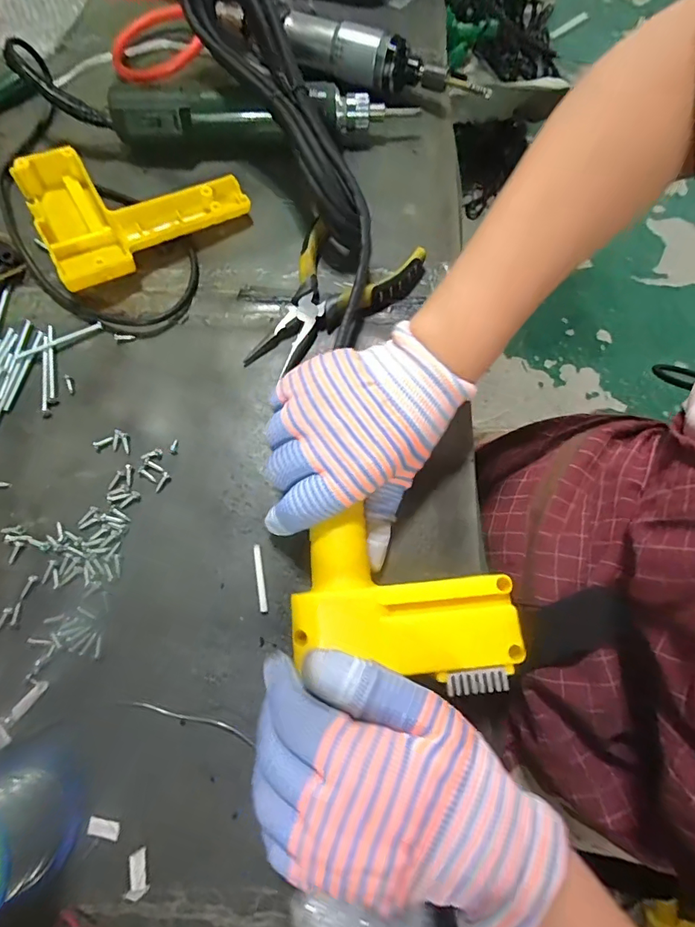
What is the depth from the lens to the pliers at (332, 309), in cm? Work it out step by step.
Edge pixels: (319, 218), (245, 366)
True span parallel to the image plane ≈ 12.2 cm
Span in the image = √((319 − 245)² + (366 − 218)²) = 165 px
Focal length ≈ 450 px
Depth = focal length × true span ÷ span in the image = 450 × 12.2 ÷ 165 = 33.3 cm
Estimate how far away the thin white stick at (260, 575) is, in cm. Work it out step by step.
Edge pixels: (255, 544), (264, 614)
True span parallel to the image plane ≈ 4.4 cm
Span in the image = √((264 − 255)² + (614 − 544)²) = 71 px
Depth = focal length × true span ÷ span in the image = 450 × 4.4 ÷ 71 = 27.9 cm
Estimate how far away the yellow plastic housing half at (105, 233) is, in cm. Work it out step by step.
Edge pixels: (48, 256), (232, 174)
True span parallel to the image plane ≈ 15.7 cm
Span in the image = √((232 − 48)² + (256 − 174)²) = 201 px
Depth = focal length × true span ÷ span in the image = 450 × 15.7 ÷ 201 = 35.1 cm
